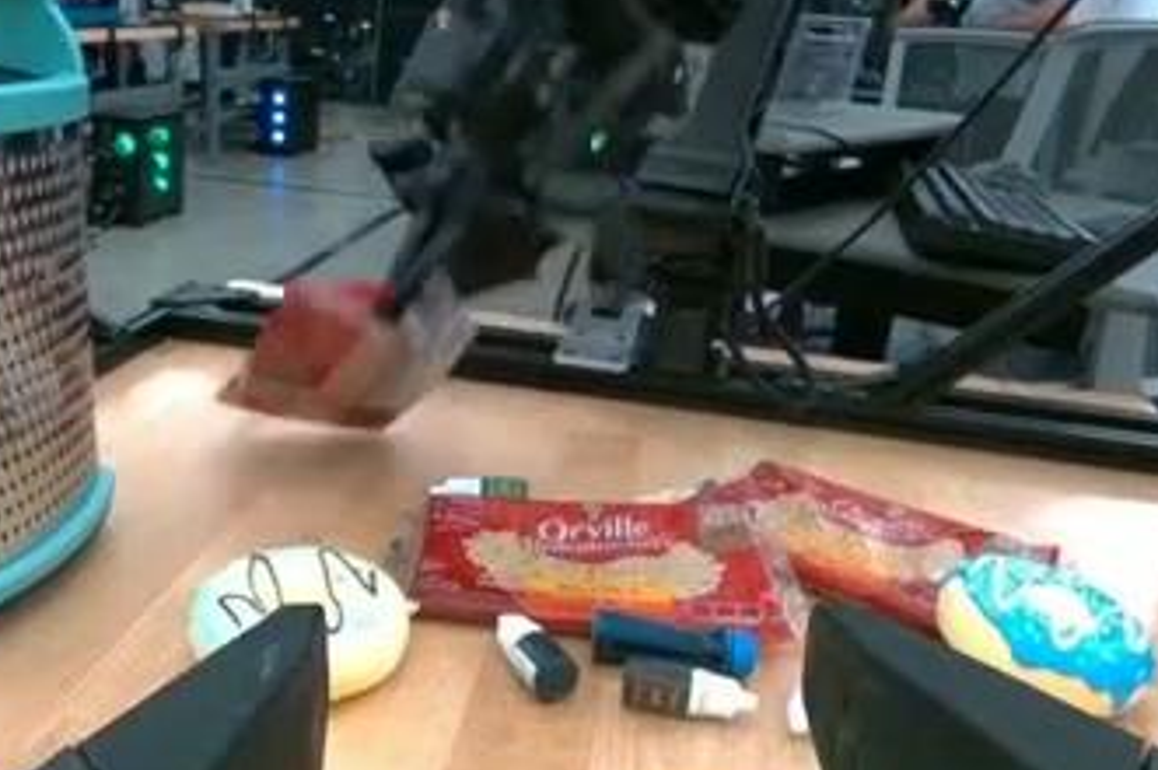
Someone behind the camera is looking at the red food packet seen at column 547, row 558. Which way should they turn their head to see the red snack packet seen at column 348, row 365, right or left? Left.
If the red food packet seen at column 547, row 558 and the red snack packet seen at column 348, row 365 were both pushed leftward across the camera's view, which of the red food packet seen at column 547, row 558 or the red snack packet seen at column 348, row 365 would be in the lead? The red snack packet.
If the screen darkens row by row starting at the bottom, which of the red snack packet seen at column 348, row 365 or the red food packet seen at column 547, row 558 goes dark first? The red food packet.
